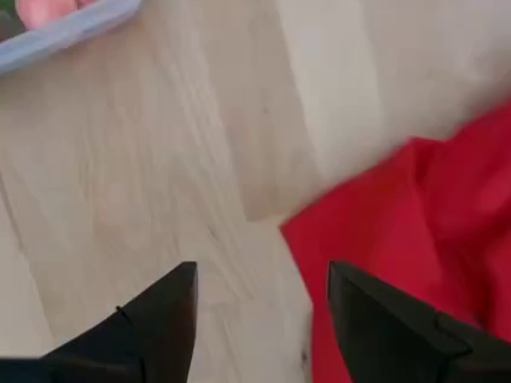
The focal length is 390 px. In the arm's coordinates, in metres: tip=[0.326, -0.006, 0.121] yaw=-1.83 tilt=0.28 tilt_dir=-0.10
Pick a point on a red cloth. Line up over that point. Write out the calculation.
Red cloth: at (470, 220)
Spot straight below the gripper: (251, 223)
Error right in the picture ≈ 0.118 m
Error up in the picture ≈ 0.005 m
Picture right, in the arm's axes = (cos(yaw), sin(yaw)) = (cos(-1.83), sin(-1.83)) = (-0.256, -0.967)
Picture up, in the arm's axes = (-sin(yaw), cos(yaw)) = (0.967, -0.256)
Move = error right × picture right + error up × picture up = 0.118 × (-0.256, -0.967) + 0.005 × (0.967, -0.256) = (-0.025, -0.115) m
New position = tip + move = (0.326, -0.006) + (-0.025, -0.115) = (0.301, -0.121) m
Distance to move = √((-0.025)² + (-0.115)²) = 0.118 m
Already lined up (within 0.02 m)? 0.118 ≥ 0.02, so no
